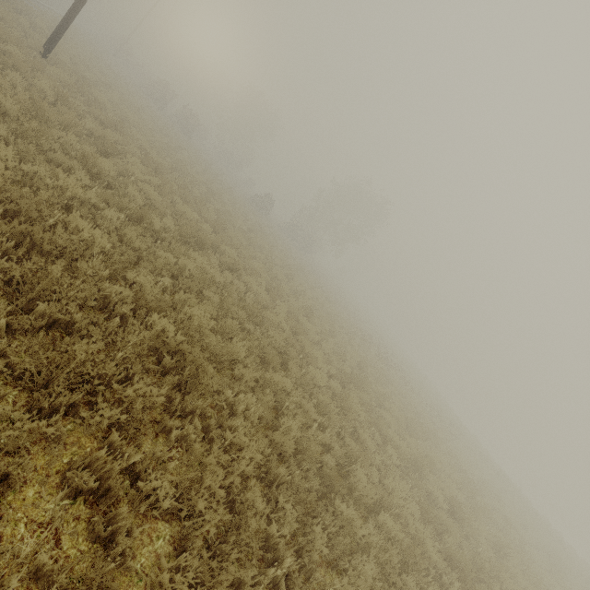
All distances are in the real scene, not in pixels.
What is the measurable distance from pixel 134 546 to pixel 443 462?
13.5 meters

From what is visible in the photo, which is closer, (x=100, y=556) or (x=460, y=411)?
(x=100, y=556)

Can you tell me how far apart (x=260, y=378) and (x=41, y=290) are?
408cm

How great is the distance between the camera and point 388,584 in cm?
480

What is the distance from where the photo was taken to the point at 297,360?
26.8 feet

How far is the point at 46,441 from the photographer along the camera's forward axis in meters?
2.79

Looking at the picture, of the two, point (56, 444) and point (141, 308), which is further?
point (141, 308)

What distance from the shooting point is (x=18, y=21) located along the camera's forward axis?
12.1 meters

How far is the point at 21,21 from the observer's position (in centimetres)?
1242

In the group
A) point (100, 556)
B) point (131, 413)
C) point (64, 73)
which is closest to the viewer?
point (100, 556)

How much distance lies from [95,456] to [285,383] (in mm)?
3810

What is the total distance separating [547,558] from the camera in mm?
14898

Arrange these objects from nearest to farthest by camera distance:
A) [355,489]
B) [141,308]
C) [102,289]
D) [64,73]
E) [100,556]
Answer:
[100,556], [102,289], [141,308], [355,489], [64,73]

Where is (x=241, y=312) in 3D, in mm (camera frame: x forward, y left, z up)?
(7766, 1395, -449)

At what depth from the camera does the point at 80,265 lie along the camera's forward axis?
3.99 meters

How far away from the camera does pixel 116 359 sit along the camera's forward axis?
3633mm

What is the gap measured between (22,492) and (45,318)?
6.09 feet

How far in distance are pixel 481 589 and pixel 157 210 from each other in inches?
472

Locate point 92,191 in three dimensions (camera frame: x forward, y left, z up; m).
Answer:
(6.57, 4.51, 2.31)

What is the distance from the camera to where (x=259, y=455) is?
12.9ft

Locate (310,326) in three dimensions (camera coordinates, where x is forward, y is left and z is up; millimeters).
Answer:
(11484, -592, -1238)

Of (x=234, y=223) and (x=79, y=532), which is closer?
(x=79, y=532)

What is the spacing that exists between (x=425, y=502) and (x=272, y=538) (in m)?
6.15
